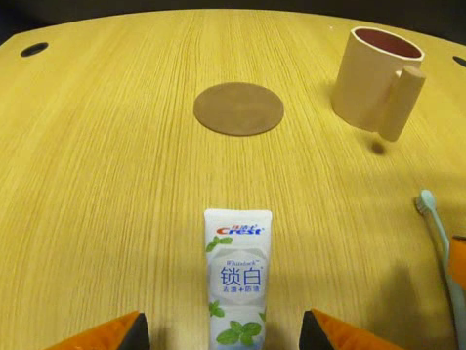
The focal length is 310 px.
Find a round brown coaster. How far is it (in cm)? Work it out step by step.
Position in the image: (237, 109)
Edges: (192, 109), (283, 109)
Apparent size = 283 - 192 = 91 px
Actual size ~ 9.2 cm
Depth = focal length * actual size / apparent size = 310 * 9.2 / 91 = 31.3 cm
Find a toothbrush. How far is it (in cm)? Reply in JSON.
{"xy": [460, 317], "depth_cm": 17.2}
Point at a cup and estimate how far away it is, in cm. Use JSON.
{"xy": [378, 80], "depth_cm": 24.7}
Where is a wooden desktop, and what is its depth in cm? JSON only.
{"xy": [47, 189], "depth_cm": 23.5}
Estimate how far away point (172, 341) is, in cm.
17.0
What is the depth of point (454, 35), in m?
0.513
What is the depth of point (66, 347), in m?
0.101
